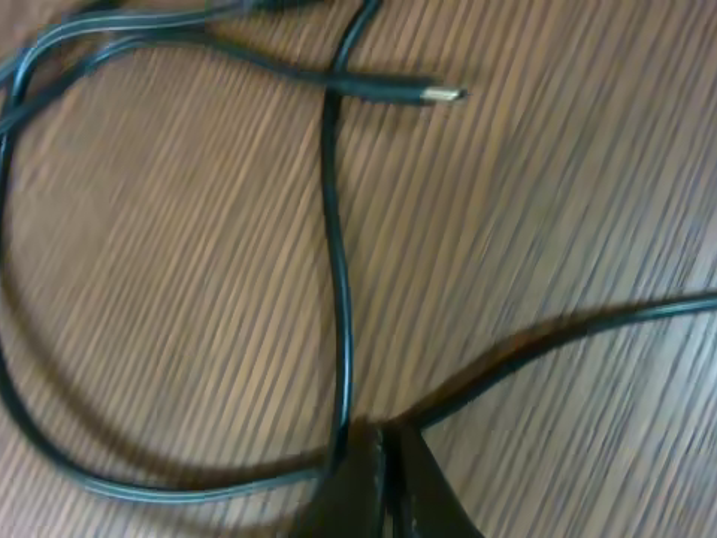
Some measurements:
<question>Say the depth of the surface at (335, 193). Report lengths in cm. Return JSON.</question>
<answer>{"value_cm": 11.0}</answer>
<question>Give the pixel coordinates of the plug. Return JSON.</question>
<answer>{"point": [418, 91]}</answer>
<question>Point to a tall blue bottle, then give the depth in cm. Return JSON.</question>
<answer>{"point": null, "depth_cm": null}</answer>
